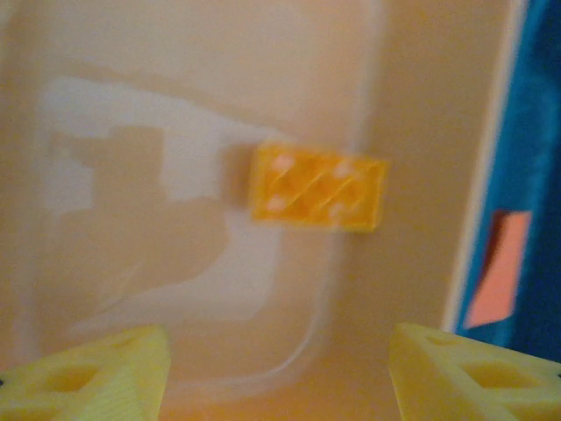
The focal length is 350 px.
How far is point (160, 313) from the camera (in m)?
0.143
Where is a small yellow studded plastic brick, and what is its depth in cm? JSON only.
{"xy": [302, 186], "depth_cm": 13.7}
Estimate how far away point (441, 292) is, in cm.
12.8
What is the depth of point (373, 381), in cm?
14.9
